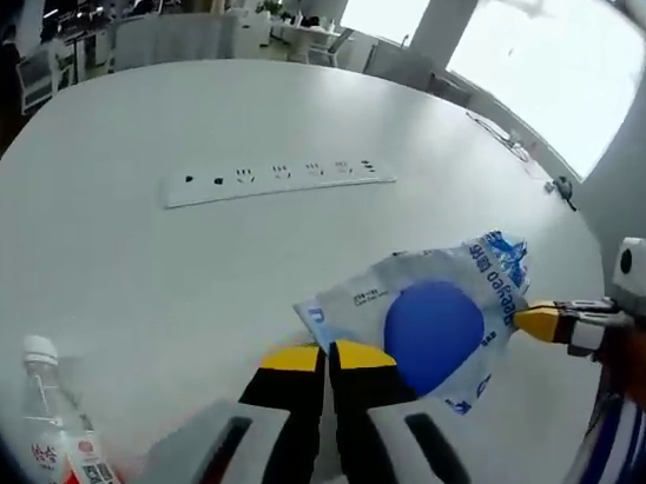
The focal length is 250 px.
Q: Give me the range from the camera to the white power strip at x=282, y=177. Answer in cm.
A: Roughly 26.7 cm
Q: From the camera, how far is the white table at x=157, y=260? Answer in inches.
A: Roughly 6.6 in
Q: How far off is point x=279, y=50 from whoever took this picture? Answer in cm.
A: Roughly 359.6 cm
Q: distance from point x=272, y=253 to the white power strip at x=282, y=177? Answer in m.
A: Roughly 0.103 m
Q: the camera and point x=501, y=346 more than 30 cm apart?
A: Nope
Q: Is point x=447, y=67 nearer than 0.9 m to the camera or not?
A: Nope
